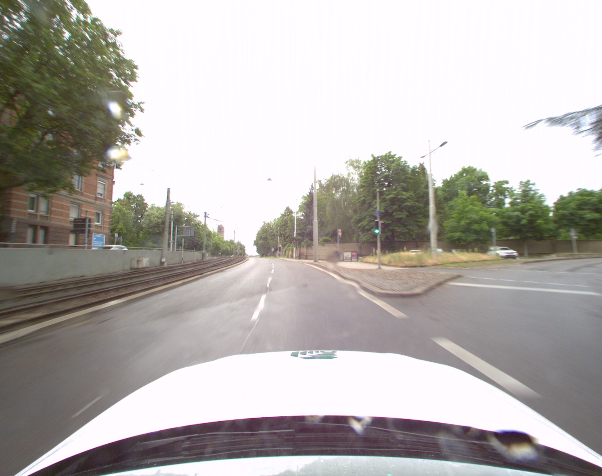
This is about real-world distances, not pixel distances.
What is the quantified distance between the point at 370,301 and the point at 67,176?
2703 centimetres

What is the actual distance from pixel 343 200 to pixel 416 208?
1103cm

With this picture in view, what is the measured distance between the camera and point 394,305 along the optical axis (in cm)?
678

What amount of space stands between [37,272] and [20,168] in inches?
388

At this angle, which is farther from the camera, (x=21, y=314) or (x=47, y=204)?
(x=47, y=204)

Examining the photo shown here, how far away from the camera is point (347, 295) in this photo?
8.46 metres

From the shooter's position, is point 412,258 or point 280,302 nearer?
point 280,302

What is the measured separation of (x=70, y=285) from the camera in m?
13.6

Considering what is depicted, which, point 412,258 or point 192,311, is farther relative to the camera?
point 412,258

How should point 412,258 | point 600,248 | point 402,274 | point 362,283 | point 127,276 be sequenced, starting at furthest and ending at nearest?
point 600,248
point 412,258
point 127,276
point 402,274
point 362,283

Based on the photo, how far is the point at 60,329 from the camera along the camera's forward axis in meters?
5.64

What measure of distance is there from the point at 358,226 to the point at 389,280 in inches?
1230

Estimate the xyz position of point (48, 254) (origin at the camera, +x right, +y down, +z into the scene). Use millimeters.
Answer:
(-12897, 861, 15003)

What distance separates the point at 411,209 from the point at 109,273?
115 ft

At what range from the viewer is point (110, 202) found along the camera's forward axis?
37791mm

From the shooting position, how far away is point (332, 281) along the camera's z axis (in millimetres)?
11517

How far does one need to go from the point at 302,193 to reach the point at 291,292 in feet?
160

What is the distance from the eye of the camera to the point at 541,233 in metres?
33.8

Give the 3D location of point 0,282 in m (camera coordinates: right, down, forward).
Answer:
(-12.79, 1.88, 12.53)

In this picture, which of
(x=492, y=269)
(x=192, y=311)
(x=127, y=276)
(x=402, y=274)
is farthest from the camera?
(x=127, y=276)

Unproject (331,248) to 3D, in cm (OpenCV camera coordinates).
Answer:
(508, 169, 4527)

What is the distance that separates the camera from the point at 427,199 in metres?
36.6

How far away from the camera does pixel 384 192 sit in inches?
1556
